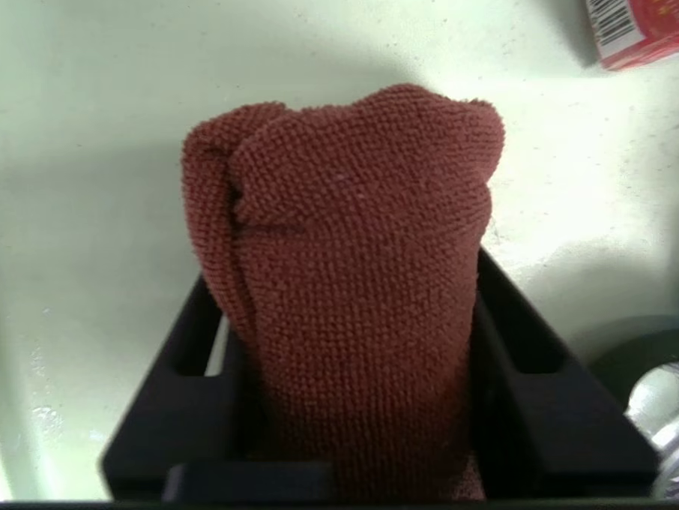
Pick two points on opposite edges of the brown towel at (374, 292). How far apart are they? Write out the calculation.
True size ~ 5.1 cm
Edge pixels: (210, 292), (475, 292)
Apparent size = 475 - 210 = 265 px
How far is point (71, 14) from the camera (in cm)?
13.3
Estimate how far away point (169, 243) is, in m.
0.148
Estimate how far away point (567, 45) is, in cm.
13.4
